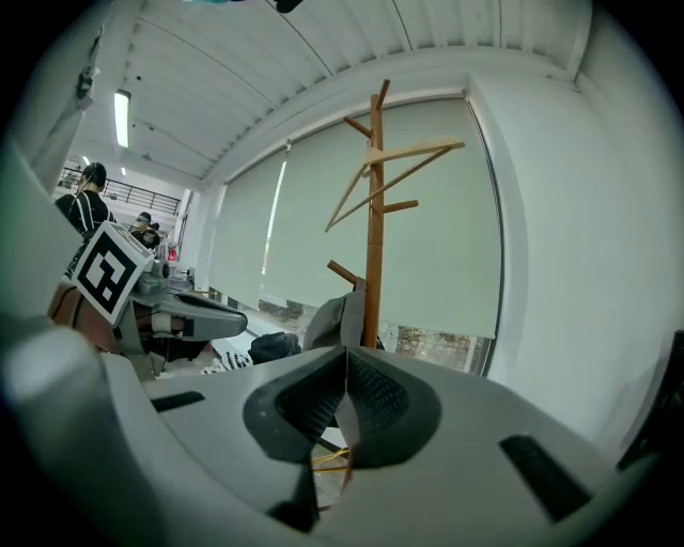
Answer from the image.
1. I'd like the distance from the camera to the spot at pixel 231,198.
Close to 223.2 centimeters.
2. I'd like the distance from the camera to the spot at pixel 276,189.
Close to 157.5 centimeters.
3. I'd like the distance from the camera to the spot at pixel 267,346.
Close to 99.1 centimeters.
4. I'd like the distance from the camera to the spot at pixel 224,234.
Close to 215.7 centimeters.
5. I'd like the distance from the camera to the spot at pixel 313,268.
Close to 118.4 centimeters.
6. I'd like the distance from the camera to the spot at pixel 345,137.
Close to 117.9 centimeters.
